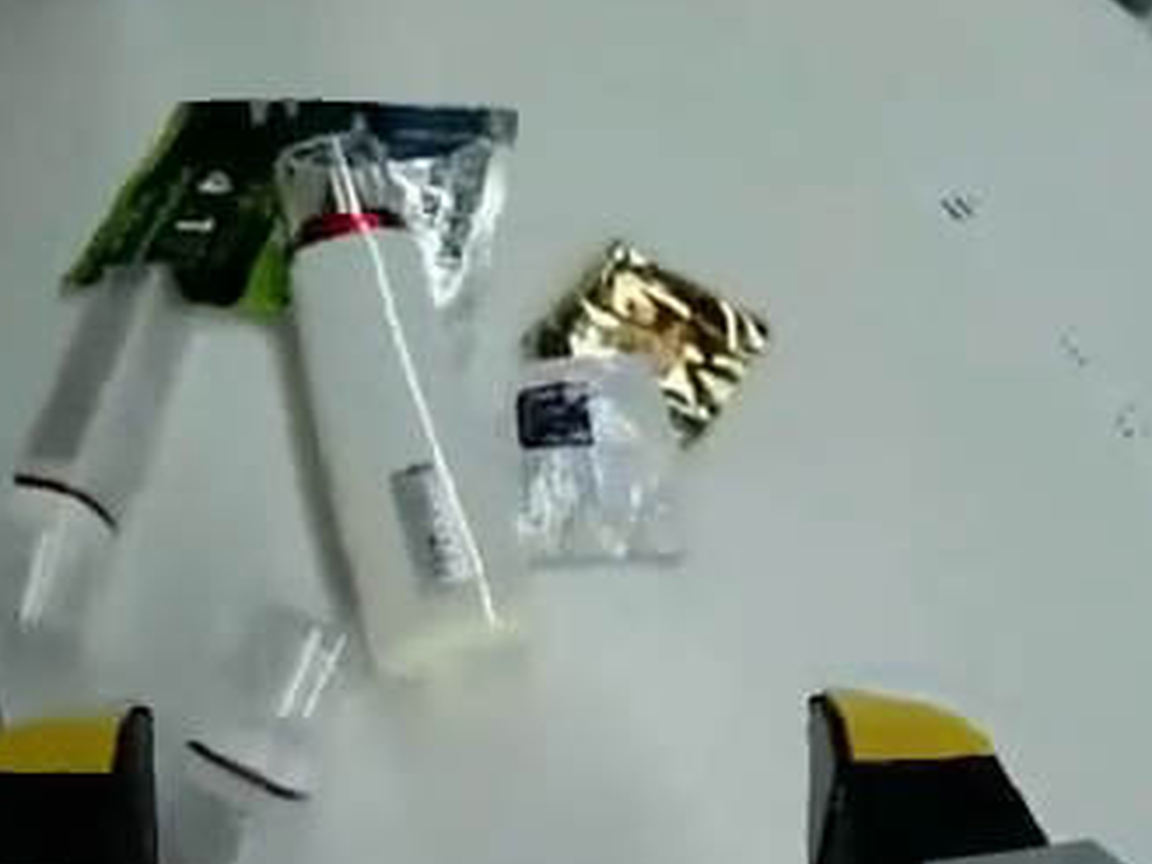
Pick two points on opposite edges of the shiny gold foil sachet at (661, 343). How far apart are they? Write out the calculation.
Physical span ≈ 6.5 cm
Endpoints: (569, 291), (736, 386)
Span in pixels = √((736 − 569)² + (386 − 291)²) = 192 px
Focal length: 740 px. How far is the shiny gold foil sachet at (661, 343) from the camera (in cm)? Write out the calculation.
Depth = focal length × physical span ÷ span in pixels = 740 × 6.5 ÷ 192 = 25.1 cm
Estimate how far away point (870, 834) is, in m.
0.07
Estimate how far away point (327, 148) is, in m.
0.27
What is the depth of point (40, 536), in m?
0.17
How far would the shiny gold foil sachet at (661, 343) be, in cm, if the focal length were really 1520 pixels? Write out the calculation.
Depth = focal length × physical span ÷ span in pixels = 1520 × 6.5 ÷ 192 = 51.5 cm
